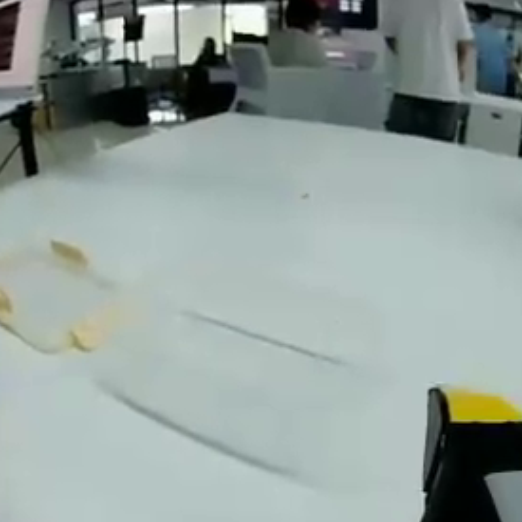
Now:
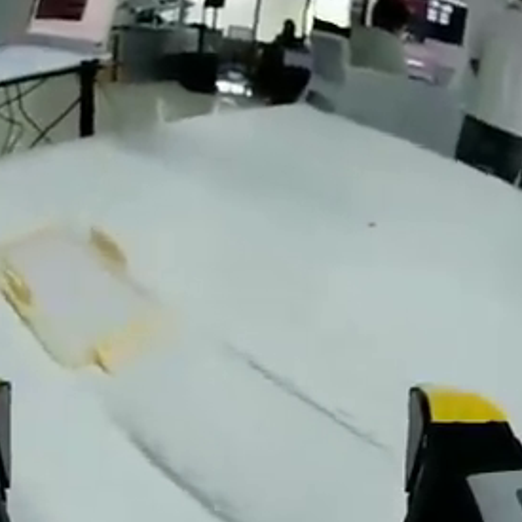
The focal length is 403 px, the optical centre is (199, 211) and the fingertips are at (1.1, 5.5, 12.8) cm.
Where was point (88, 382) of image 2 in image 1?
[71, 360]
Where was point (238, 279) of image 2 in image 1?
[192, 260]
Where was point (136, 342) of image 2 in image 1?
[111, 325]
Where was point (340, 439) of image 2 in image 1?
[321, 369]
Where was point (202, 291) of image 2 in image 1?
[161, 274]
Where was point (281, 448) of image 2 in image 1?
[265, 385]
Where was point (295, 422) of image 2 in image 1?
[273, 362]
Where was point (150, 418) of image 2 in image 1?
[133, 380]
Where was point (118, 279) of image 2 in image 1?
[84, 278]
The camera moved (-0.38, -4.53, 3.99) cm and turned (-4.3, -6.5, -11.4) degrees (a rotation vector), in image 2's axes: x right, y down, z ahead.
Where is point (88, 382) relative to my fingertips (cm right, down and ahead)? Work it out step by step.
Match in image 1: (71, 360)
Lens distortion: too large to triangulate
Depth ≈ 26.1 cm
Right of the camera ≈ -7.9 cm
Down from the camera ≈ 12.2 cm
Offset = (right, down, depth) − fingertips = (-7.9, 12.2, 26.1) − (1.1, 5.5, 12.8) = (-9.0, 6.7, 13.3) cm
Would closing now pinch that exact spot? no
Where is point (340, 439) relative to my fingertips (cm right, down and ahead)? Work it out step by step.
Match in image 1: (321, 369)
Lens distortion: too large to triangulate
Depth ≈ 23.3 cm
Right of the camera ≈ 9.7 cm
Down from the camera ≈ 15.7 cm
Offset = (right, down, depth) − fingertips = (9.7, 15.7, 23.3) − (1.1, 5.5, 12.8) = (8.6, 10.2, 10.5) cm
Would closing now pinch that exact spot? no
